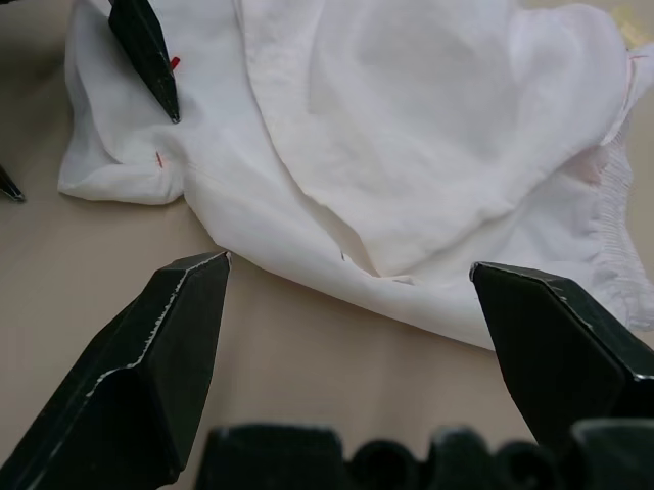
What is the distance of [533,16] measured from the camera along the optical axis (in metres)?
0.262

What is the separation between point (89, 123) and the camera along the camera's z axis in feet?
0.620

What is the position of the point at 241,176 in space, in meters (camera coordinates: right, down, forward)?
(-0.038, -0.032, 0.193)

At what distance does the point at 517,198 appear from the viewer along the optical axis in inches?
8.40

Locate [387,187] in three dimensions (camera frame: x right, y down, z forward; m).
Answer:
(0.035, -0.029, 0.210)

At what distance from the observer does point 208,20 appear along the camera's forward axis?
0.757ft

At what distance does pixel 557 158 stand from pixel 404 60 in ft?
0.339

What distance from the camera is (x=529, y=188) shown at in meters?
0.218

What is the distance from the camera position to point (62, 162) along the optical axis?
0.586 ft

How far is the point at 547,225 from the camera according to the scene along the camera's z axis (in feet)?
0.765

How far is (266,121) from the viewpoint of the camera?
0.214 metres

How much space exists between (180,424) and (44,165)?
0.535 ft

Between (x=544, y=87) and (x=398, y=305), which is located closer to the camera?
(x=398, y=305)

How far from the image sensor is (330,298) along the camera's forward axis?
182 mm

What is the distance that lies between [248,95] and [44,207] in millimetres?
116

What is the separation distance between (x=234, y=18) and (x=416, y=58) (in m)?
0.109

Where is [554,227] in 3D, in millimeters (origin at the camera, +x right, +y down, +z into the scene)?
(137, -10, 235)

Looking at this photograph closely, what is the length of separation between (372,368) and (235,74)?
6.83 inches

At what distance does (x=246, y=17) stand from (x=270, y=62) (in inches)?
1.21
